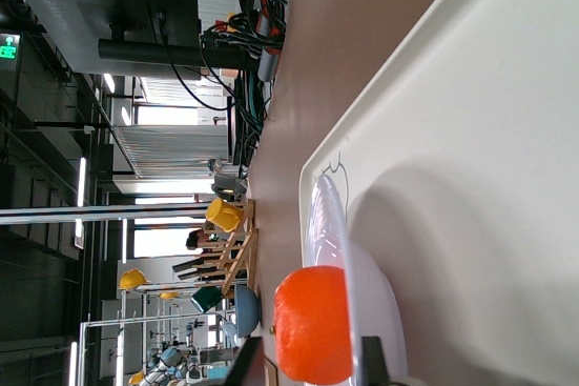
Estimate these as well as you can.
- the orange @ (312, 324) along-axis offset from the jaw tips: 0.04 m
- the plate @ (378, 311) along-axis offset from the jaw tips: 0.02 m
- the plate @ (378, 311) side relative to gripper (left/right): right
